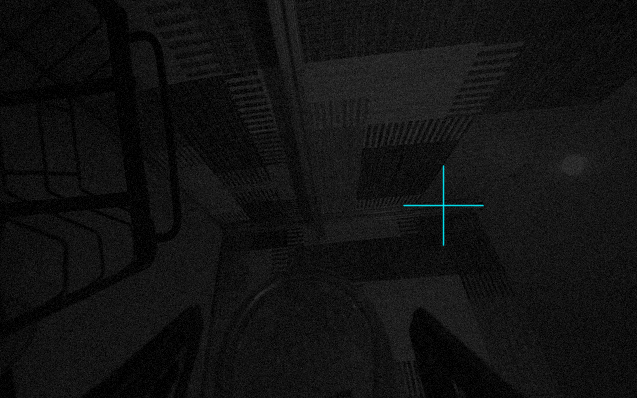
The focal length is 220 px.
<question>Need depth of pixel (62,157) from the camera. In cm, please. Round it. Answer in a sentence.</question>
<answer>Measured from the camera, pixel (62,157) is 34cm away.</answer>
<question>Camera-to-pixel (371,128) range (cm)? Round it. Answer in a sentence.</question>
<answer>In this image, the depth of pixel (371,128) is roughly 47cm.</answer>
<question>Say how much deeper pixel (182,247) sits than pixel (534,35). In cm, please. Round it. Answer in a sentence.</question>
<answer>The difference in camera distance, pixel (182,247) minus pixel (534,35), is 29cm.</answer>
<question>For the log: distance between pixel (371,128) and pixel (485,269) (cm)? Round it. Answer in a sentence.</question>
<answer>distance from pixel (371,128) to pixel (485,269) is roughly 60cm</answer>
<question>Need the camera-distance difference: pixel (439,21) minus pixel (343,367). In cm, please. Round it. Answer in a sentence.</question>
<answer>The distance from the camera to pixel (439,21) minus the distance to pixel (343,367) comes out to 23cm.</answer>
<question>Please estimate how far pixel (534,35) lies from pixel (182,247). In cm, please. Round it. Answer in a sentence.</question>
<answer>In the real scene, pixel (534,35) and pixel (182,247) are separated by 79cm, point to point.</answer>
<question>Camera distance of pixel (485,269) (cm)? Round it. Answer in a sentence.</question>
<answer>Measured from the camera, pixel (485,269) is 70cm away.</answer>
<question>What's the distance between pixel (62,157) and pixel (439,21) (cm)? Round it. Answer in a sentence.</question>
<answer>A string stretched from pixel (62,157) to pixel (439,21) would measure 58cm.</answer>
